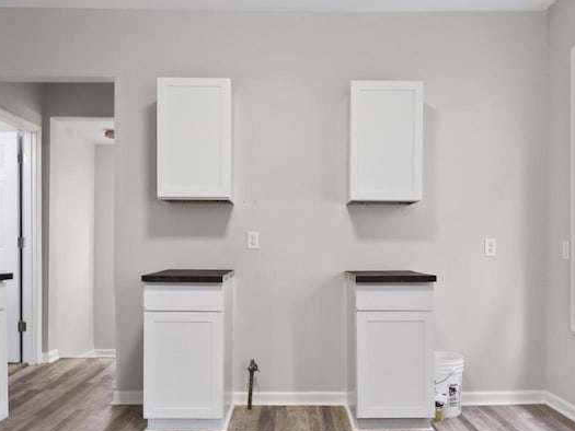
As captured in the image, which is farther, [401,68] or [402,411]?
[401,68]

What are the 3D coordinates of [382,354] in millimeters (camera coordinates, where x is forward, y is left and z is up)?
(2902, -517, -758)

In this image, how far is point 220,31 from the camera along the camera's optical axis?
3.49 m

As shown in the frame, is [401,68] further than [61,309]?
No

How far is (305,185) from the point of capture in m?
3.48

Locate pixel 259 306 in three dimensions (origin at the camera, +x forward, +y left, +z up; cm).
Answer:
(345, 18, -59)

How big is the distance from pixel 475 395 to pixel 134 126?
2808 millimetres

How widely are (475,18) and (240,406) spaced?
9.65ft

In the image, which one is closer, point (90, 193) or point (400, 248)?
point (400, 248)

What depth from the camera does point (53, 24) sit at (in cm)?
346

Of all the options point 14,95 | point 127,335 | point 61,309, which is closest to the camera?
point 127,335

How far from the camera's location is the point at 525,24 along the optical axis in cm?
351

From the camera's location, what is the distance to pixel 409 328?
2896mm

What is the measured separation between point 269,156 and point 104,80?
122cm

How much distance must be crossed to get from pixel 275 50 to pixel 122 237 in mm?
1575

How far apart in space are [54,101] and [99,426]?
2.78 metres

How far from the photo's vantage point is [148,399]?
9.35 ft

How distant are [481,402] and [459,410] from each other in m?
0.32

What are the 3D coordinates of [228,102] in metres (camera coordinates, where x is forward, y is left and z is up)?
(3.17, 0.35, 0.67)

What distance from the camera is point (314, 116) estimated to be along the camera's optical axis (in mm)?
3482

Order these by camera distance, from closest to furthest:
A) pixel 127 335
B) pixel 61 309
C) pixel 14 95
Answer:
pixel 127 335 → pixel 14 95 → pixel 61 309

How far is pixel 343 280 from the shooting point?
345cm

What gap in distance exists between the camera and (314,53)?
349 centimetres
